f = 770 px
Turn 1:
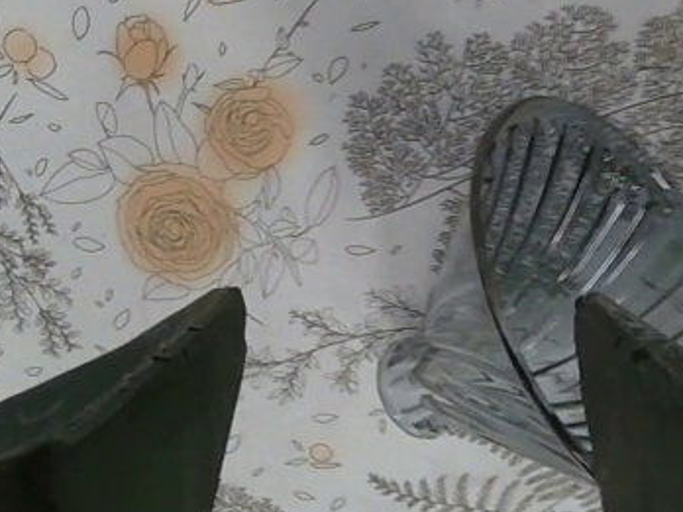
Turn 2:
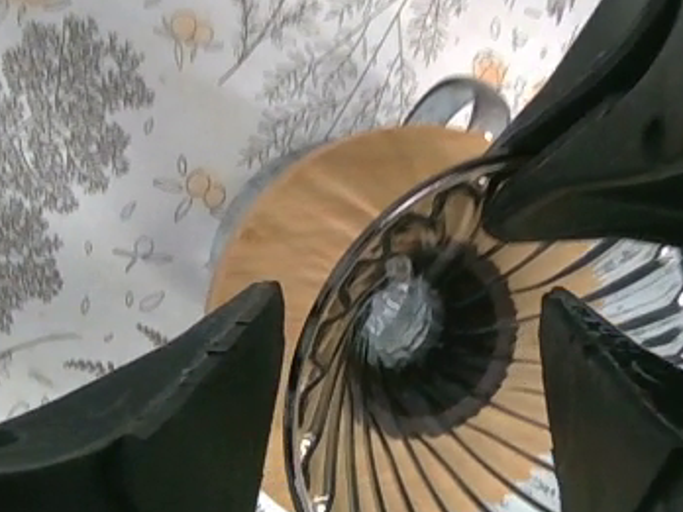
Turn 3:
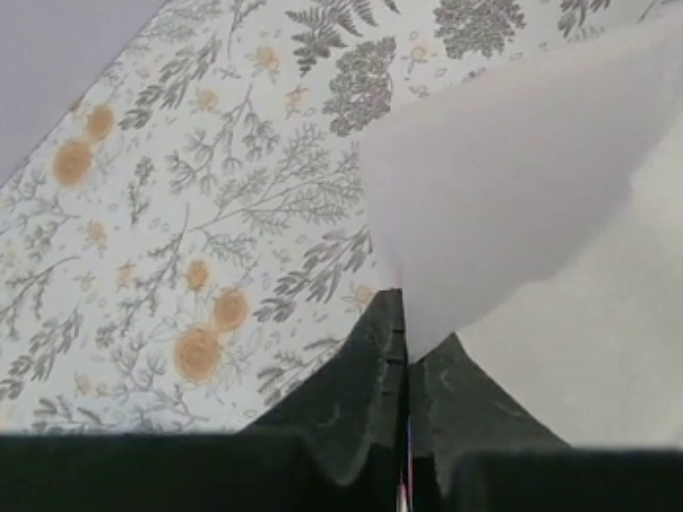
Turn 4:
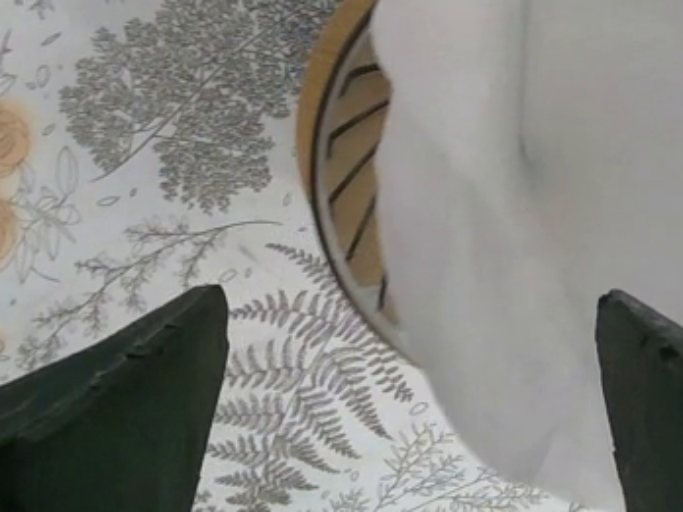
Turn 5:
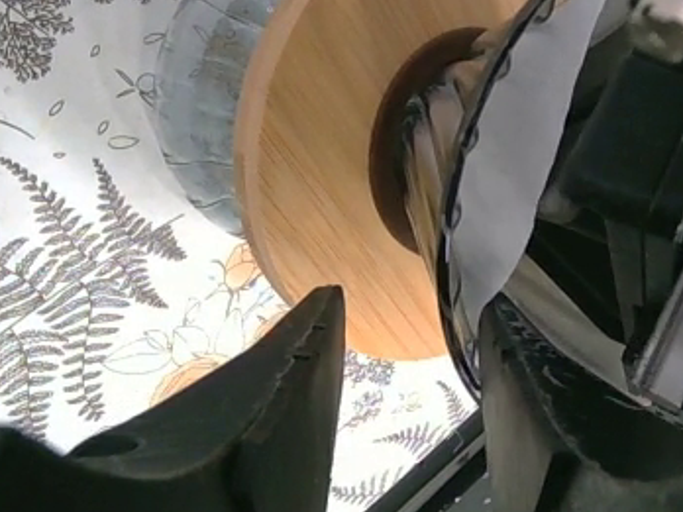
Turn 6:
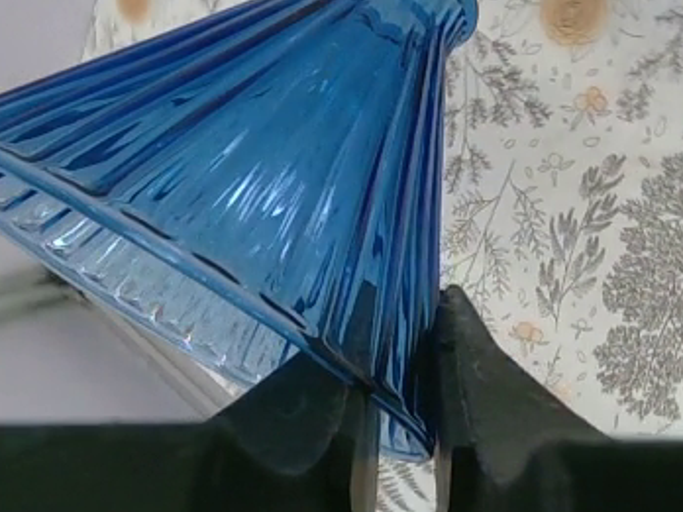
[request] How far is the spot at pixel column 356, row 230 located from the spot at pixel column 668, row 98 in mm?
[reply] 325 millimetres
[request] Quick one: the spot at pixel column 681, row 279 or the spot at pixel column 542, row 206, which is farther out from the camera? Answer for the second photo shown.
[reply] the spot at pixel column 681, row 279
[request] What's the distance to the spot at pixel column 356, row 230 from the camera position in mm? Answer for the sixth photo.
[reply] 122 millimetres
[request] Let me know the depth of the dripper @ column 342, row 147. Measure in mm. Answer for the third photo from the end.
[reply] 169 millimetres
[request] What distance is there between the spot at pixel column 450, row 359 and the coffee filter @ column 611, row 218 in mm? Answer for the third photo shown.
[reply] 54 millimetres
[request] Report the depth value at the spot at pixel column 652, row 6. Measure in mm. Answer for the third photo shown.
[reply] 432 millimetres
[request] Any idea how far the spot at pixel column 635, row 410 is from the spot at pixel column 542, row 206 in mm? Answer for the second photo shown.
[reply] 73 millimetres
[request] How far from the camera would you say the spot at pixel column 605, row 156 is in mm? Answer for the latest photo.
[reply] 413 millimetres
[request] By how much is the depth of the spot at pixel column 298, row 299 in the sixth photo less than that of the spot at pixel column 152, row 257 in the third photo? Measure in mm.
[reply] 474 millimetres
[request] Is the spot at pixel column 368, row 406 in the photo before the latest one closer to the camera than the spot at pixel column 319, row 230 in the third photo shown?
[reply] yes
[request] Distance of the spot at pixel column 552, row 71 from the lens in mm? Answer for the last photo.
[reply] 420 millimetres
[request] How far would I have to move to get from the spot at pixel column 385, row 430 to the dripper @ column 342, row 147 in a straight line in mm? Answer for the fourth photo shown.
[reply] 227 millimetres
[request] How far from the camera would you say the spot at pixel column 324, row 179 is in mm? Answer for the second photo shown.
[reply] 204 millimetres
